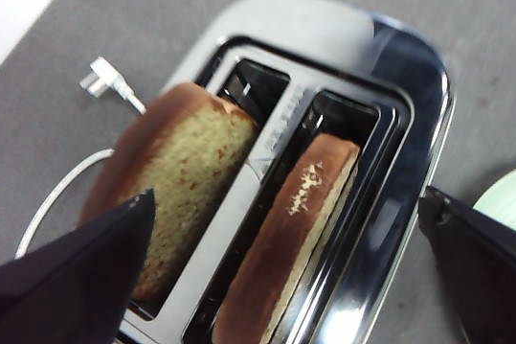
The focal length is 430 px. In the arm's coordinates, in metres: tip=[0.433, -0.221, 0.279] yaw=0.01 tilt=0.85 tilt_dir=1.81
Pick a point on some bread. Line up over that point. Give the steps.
Bread: at (190, 168)
Going straight down, the gripper lands at: (313, 226)
Gap right in the image ≈ -0.067 m
Gap up in the image ≈ 0.038 m
Image right, in the arm's axes = (cos(yaw), sin(yaw)) = (cos(0.01), sin(0.01)) = (1.000, 0.010)
Image up, in the arm's axes = (-sin(yaw), cos(yaw)) = (-0.010, 1.000)
Move = gap right × image right + gap up × image up = -0.067 × (1.000, 0.010) + 0.038 × (-0.010, 1.000) = (-0.067, 0.037) m
Goal = tip + move = (0.433, -0.221) + (-0.067, 0.037) = (0.366, -0.184) m
Distance to move = √((-0.067)² + 0.037²) = 0.077 m
Lined up to begin with (within 0.02 m)? 0.077 ≥ 0.02, so no
